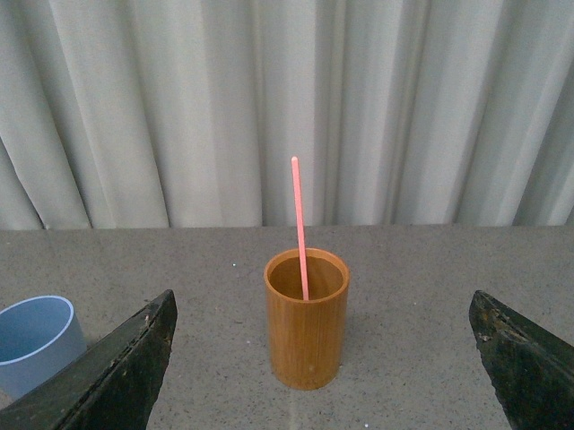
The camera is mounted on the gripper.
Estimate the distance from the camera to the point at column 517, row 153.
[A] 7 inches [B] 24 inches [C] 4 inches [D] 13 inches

[B]

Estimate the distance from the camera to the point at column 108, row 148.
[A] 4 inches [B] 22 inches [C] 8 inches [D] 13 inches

[B]

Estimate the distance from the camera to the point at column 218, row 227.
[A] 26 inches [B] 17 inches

[A]

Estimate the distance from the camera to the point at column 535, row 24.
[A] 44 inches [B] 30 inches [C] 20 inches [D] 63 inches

[C]

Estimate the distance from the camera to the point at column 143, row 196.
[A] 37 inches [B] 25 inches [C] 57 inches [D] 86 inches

[B]

